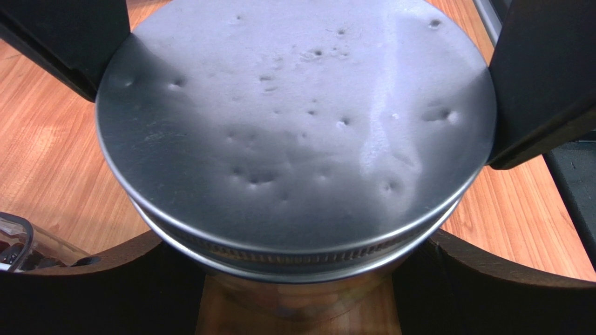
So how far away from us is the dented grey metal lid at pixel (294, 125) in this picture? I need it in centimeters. Close to 6.0 centimeters.
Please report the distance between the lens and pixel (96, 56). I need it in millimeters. 63 millimeters or so.
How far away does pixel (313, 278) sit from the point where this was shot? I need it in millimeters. That's 60 millimeters.
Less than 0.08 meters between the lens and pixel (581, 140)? No.
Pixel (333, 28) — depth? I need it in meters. Approximately 0.073 meters.
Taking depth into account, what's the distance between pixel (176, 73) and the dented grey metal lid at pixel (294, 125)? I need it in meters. They're about 0.029 meters apart.
